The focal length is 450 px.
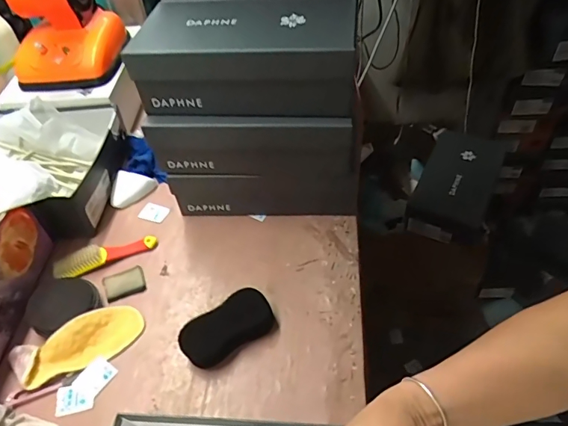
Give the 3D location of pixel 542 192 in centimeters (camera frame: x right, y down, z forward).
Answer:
(88.2, -7.0, 152.2)

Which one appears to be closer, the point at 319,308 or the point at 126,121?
the point at 319,308

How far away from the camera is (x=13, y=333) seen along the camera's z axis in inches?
24.71

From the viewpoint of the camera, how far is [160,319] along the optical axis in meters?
0.644

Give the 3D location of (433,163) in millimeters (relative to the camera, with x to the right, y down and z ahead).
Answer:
(369, -123, 1104)

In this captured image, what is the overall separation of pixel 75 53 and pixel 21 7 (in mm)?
120

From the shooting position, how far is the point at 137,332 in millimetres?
626

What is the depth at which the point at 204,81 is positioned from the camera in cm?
59.0

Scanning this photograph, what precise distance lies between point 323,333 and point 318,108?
0.306m

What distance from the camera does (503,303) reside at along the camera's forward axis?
4.427ft

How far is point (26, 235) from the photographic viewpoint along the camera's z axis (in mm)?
667

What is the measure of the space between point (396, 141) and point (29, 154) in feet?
3.112

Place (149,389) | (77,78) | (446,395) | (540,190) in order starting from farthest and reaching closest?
1. (540,190)
2. (77,78)
3. (149,389)
4. (446,395)

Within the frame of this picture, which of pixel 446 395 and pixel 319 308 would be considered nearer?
pixel 446 395

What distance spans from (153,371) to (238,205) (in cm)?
28.8

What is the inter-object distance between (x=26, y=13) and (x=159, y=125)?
1.415ft

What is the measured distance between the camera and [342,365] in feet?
1.904

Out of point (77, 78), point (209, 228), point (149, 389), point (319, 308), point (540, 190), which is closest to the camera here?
point (149, 389)

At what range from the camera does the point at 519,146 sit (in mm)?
1409

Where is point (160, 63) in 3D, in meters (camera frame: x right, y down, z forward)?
(-0.159, -0.192, 0.573)

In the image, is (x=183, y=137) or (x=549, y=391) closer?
(x=549, y=391)

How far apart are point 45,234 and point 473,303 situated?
3.695ft

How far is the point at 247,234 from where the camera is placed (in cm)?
74.7
